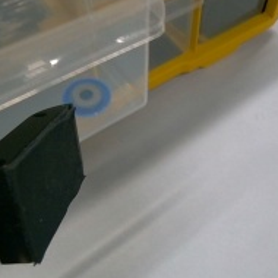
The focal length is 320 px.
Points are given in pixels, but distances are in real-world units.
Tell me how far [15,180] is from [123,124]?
0.27m

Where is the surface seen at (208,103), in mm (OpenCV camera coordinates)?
(78, -40, 349)

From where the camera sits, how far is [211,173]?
301 millimetres

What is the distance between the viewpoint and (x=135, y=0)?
136 millimetres

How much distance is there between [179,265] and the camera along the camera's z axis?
25.6cm

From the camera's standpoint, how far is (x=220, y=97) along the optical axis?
35.2 cm

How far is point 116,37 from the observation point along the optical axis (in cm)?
14.4

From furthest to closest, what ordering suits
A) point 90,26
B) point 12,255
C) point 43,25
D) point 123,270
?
point 123,270, point 43,25, point 90,26, point 12,255

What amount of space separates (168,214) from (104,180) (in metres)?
0.07

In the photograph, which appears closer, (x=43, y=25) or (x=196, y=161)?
(x=43, y=25)

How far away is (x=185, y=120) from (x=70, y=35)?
0.707 feet

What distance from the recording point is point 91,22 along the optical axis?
138 millimetres

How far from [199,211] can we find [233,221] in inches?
1.23

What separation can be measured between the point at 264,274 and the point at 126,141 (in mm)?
178

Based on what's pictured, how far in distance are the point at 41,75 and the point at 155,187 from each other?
7.19 inches

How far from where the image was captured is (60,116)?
97 mm

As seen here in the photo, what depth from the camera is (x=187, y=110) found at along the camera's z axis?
1.130ft

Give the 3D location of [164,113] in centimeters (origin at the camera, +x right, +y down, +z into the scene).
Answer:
(2.9, -2.7, 34.4)

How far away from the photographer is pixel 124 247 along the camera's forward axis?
268mm

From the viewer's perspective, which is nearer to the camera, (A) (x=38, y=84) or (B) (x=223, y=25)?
(A) (x=38, y=84)

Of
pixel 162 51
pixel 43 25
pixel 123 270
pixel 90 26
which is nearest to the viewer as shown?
pixel 90 26

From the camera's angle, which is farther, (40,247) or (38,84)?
(38,84)

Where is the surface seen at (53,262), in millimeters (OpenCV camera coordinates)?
(-69, 101, 266)
